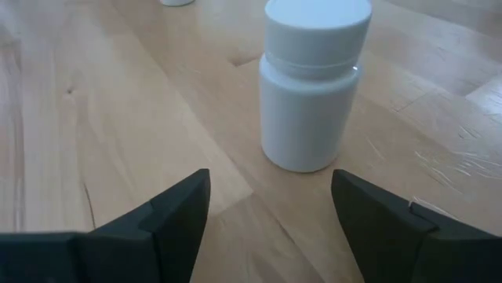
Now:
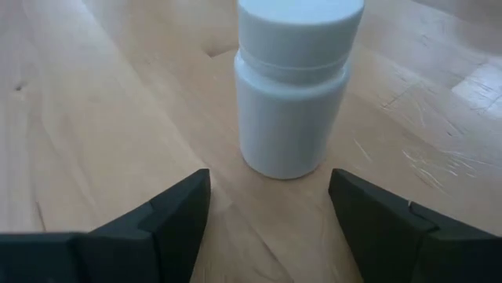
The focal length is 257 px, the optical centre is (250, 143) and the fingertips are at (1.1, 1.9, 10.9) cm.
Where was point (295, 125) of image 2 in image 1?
[312, 118]
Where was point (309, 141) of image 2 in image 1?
[324, 135]
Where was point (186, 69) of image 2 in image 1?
[214, 77]
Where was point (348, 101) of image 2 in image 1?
[363, 106]
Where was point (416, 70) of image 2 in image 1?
[430, 79]
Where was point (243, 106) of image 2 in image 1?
[267, 103]
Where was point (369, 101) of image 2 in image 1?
[383, 106]
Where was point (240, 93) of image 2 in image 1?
[263, 92]
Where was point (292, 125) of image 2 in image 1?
[310, 118]
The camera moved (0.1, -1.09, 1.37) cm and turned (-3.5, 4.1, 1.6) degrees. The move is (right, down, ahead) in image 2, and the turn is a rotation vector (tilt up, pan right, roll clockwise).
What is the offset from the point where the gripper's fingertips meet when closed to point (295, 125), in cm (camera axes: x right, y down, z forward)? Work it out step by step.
Same point in image 1: (312, 118)
Lens distortion: small
Corrected for the turn = (312, 118) rotated by (3.5, -4.1, -1.6) degrees = (292, 101)
Shift in y = 101 - 125 = -24 px
Pixels from centre = 101 - 143 = -42 px
Depth = (focal length * move down - pixels from centre * move ahead) / shift = (257 * (-1.09) - (-42) * 1.37) / (-24) = (-280.13 - (-57.54)) / (-24) = -222.59 / (-24) = 9.3 cm
Right of the camera = (x - centre x) * depth / focal length = (295 - 250) * 9.3 / 257 = 1.6 cm
Down from the camera = (y - centre y) * depth / focal length = (125 - 143) * 9.3 / 257 = -0.7 cm
From the fingertips = (right, down, depth) - fingertips = (1.6, -0.7, 9.3) - (1.1, 1.9, 10.9) = (0.5, -2.6, -1.6) cm
Would the fingertips close on that exact spot? no
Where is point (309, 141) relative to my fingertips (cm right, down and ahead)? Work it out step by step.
Same point in image 1: (324, 135)
Lens distortion: small
Corrected for the turn = (324, 135) rotated by (3.5, -4.1, -1.6) degrees = (304, 118)
Shift in y = 118 - 141 = -23 px
Pixels from centre = 118 - 143 = -25 px
Depth = (focal length * move down - pixels from centre * move ahead) / shift = (257 * (-1.09) - (-25) * 1.37) / (-23) = (-280.13 - (-34.25)) / (-23) = -245.88 / (-23) = 10.7 cm
Right of the camera = (x - centre x) * depth / focal length = (309 - 250) * 10.7 / 257 = 2.5 cm
Down from the camera = (y - centre y) * depth / focal length = (141 - 143) * 10.7 / 257 = -0.1 cm
From the fingertips = (right, down, depth) - fingertips = (2.5, -0.1, 10.7) - (1.1, 1.9, 10.9) = (1.4, -2.0, -0.2) cm
Would the fingertips close on that exact spot? no
